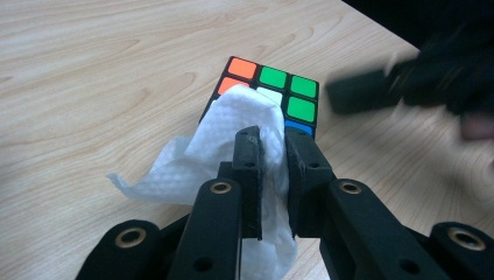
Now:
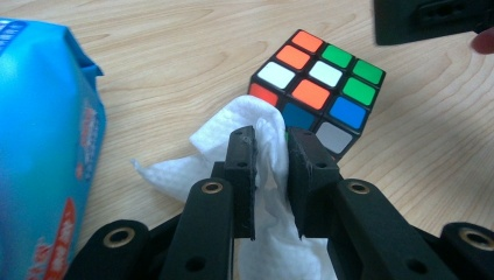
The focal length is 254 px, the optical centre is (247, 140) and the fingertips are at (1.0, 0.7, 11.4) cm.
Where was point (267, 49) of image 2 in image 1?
[195, 81]
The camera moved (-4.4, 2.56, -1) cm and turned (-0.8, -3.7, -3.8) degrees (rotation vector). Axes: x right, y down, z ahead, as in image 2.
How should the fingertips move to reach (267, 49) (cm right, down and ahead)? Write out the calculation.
Match in image 1: (195, 81)
Lens distortion: small
Without the rotation = (195, 81) rotated by (0.8, 3.7, 3.8) degrees = (216, 75)
Disparity in x = 216 - 267 = -51 px
Pixels from centre = 216 - 247 = -31 px
Depth = (focal length * move right - pixels from centre * move ahead) / disparity = (254 * (-4.4) - (-31) * (-1)) / (-51) = (-1117.6 - 31) / (-51) = -1148.6 / (-51) = 22.5 cm
Right of the camera = (x - centre x) * depth / focal length = (267 - 247) * 22.5 / 254 = 1.8 cm
Down from the camera = (y - centre y) * depth / focal length = (49 - 140) * 22.5 / 254 = -8.1 cm
Offset = (right, down, depth) - fingertips = (1.8, -8.1, 22.5) - (1.0, 0.7, 11.4) = (0.8, -8.8, 11.1) cm
Between the fingers? no
